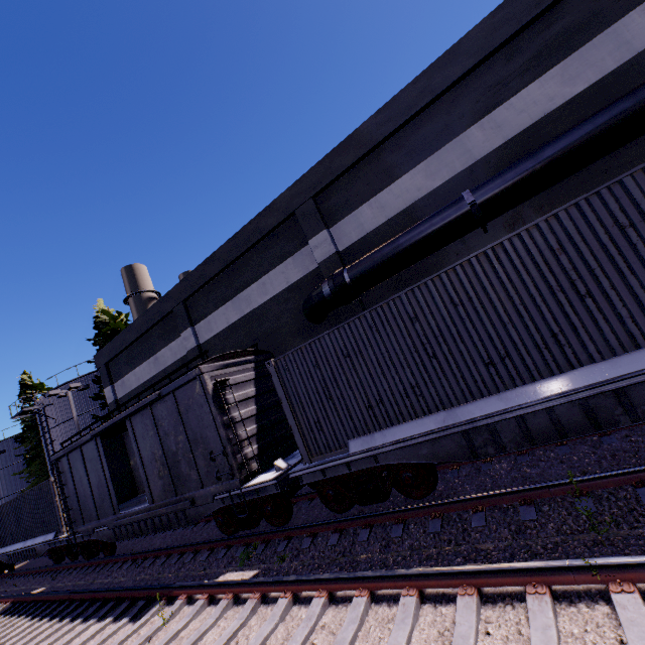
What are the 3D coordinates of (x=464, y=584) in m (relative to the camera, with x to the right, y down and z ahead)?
(1.75, 3.24, 4.00)

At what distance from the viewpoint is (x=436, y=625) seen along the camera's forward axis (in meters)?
3.79

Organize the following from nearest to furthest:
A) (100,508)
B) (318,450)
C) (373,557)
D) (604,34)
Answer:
(373,557) → (318,450) → (604,34) → (100,508)

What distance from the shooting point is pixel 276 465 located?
8.35m

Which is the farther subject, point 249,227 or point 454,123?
point 249,227

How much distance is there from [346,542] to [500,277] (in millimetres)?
5992

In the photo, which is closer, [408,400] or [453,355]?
[453,355]

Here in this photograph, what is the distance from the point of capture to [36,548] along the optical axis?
16422 millimetres

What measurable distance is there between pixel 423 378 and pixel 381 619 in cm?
365

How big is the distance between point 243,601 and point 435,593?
381cm

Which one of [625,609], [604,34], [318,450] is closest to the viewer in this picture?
[625,609]

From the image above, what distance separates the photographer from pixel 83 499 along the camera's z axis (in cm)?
1290

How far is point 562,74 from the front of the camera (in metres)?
8.74

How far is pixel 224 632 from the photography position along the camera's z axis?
520 cm

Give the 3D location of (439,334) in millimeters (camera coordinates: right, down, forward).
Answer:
(2206, 218, 6059)

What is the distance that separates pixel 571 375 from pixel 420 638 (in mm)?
4141

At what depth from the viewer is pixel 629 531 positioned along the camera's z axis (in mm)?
4070

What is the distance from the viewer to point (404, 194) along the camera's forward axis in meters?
11.0

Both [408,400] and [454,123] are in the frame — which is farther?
[454,123]

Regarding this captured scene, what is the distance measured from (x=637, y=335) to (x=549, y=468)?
2.94m

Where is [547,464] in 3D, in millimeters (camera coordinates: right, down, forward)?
(4365, 2744, 6250)

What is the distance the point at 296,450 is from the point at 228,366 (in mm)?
3535

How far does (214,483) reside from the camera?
8.88 m
